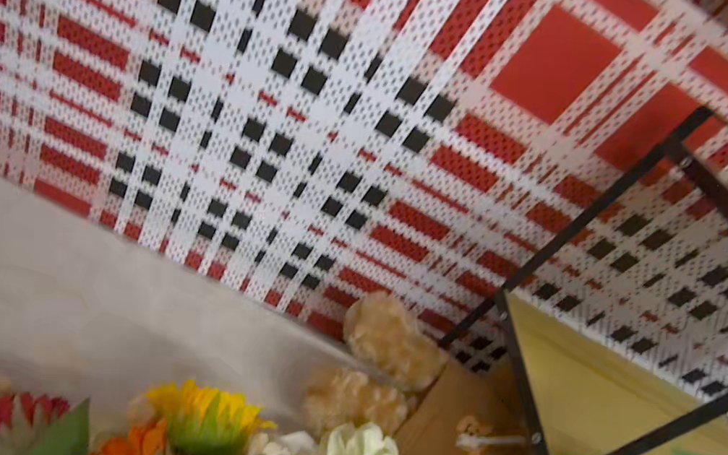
sensor-to-point at 476,185 distance ... 20.9 in
the point at 405,66 compared to the point at 562,294, nearer ... the point at 405,66
the point at 516,0 observed depth ... 17.2 in
deeper object, the point at 276,307 vs the point at 332,45 ... the point at 276,307
measured depth of the point at 567,293 ... 24.0 in
the point at 276,307–the point at 562,294 distance ... 12.9 in
real distance the point at 516,0 to the point at 567,293 ... 12.2 in
